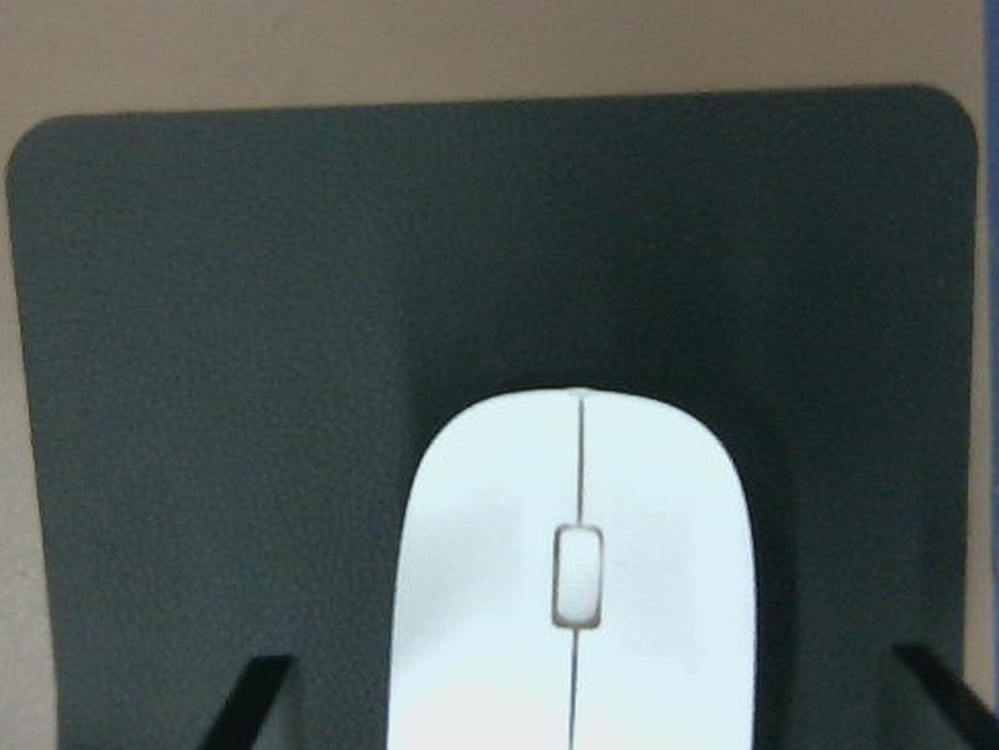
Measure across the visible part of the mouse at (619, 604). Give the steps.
True span ≈ 5.7 cm
Opposite edges: (394, 604), (754, 604)
Span in the image = 754 - 394 = 360 px
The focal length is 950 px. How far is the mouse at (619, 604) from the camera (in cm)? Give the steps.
Distance = focal length × true span / span in the image = 950 × 5.7 / 360 = 15.0 cm
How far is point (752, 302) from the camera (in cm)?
16.3
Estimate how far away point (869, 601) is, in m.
0.169
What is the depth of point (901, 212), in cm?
16.1
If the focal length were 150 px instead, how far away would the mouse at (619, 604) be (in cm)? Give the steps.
Distance = focal length × true span / span in the image = 150 × 5.7 / 360 = 2.4 cm
